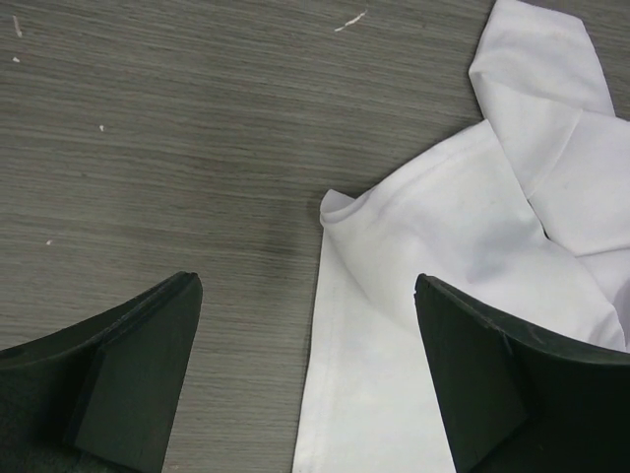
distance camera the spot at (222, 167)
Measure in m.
0.230 m.
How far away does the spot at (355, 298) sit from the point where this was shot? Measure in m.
0.247 m.
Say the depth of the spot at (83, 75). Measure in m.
0.215 m.
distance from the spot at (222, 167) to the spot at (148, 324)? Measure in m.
0.144 m.
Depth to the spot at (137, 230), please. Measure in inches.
8.9 in.
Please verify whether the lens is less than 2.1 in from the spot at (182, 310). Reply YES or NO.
NO.
